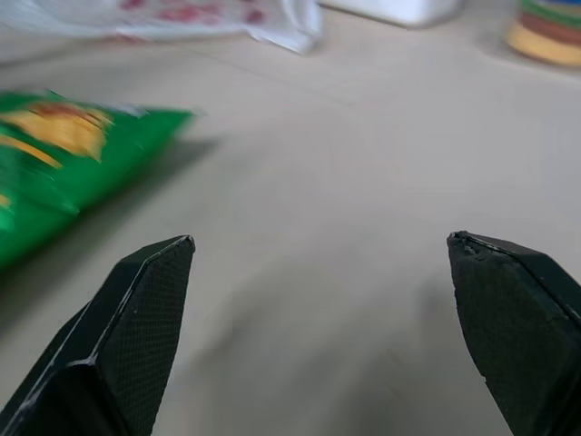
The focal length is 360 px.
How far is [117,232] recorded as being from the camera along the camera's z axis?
0.166 meters

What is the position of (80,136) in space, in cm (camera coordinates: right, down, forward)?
(-9.3, -3.7, 16.0)

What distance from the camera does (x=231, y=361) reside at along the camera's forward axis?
0.371 ft

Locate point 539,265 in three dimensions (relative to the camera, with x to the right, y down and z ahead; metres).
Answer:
(0.050, 0.009, 0.070)

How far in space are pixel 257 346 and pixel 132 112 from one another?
0.428 feet

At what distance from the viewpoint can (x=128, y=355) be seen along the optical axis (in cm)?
6.3

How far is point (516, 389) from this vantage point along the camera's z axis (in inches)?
2.68

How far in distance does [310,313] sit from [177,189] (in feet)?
0.327

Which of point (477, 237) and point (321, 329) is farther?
point (321, 329)

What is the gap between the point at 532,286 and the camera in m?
0.066

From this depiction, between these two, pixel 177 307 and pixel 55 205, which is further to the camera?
pixel 55 205

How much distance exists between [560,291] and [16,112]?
0.216 meters

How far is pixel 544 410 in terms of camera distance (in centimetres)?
6.2

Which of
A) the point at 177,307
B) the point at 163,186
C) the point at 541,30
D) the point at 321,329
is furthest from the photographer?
the point at 541,30

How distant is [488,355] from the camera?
0.077 meters

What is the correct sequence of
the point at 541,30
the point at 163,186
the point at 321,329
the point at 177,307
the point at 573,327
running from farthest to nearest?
1. the point at 541,30
2. the point at 163,186
3. the point at 321,329
4. the point at 177,307
5. the point at 573,327

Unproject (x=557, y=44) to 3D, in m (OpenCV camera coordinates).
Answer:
(0.206, -0.132, 0.267)

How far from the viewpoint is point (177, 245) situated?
0.090m

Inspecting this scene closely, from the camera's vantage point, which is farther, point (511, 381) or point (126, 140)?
point (126, 140)

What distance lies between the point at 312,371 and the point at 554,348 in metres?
0.069

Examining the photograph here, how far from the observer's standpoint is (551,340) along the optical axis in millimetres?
60

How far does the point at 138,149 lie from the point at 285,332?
4.27 inches
